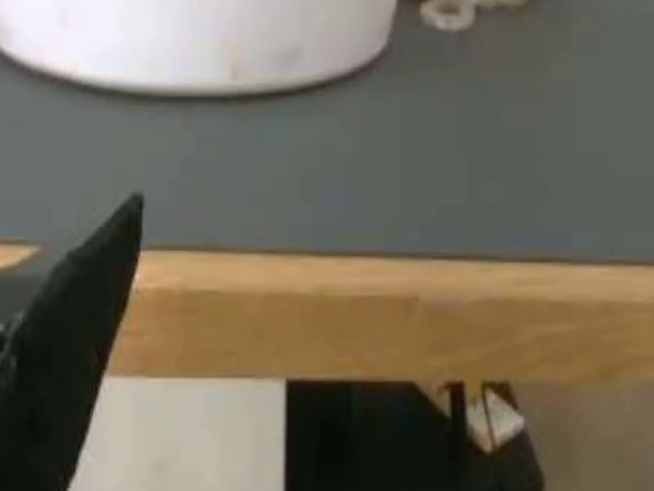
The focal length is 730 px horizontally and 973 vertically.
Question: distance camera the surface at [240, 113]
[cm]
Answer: Around 28.4 centimetres.

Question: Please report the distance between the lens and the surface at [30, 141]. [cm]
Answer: Around 25.5 centimetres.

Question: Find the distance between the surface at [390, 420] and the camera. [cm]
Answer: Around 131.3 centimetres.

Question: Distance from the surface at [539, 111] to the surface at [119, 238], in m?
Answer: Around 0.229 metres.

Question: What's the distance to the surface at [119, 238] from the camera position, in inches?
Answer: Around 4.8 inches.

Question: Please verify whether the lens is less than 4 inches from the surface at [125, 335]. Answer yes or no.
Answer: No.

